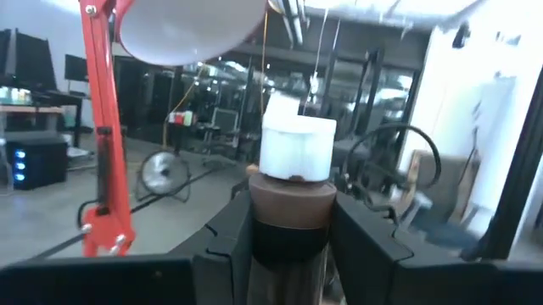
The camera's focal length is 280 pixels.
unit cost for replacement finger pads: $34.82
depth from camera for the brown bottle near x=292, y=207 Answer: 9cm
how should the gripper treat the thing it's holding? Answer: Keep it upright, squeeze gently
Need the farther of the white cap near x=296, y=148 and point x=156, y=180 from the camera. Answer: point x=156, y=180
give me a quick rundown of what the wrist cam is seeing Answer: A dark gripper is holding a brown bottle with a white top, close to the camera. Behind it is a bright workspace with a red-orange upright on the left, a fan on the floor and monitors on a desk. Dark-framed glass panels run across the back.
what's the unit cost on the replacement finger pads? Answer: The replacement finger pads cost $34.82 per unit.
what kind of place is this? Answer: Indoor lab or workshop
